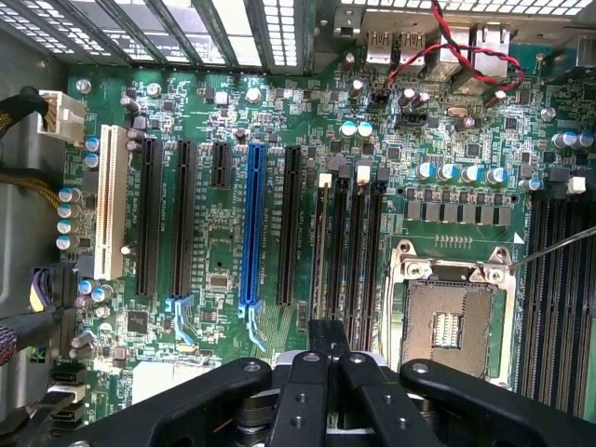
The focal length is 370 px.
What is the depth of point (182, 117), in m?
0.215
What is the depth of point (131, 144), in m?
0.204
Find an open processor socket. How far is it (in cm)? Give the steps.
Pixel: (452, 321)
Edge pixels: (383, 308), (513, 317)
Apparent size = sqrt((513 - 383)^2 + (317 - 308)^2) = 130 px
True size: about 7.7 cm
Depth = focal length * true size / apparent size = 370 * 7.7 / 130 = 21.9 cm
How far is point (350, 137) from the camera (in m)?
0.211
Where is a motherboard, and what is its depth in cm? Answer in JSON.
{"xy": [234, 242], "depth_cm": 21.6}
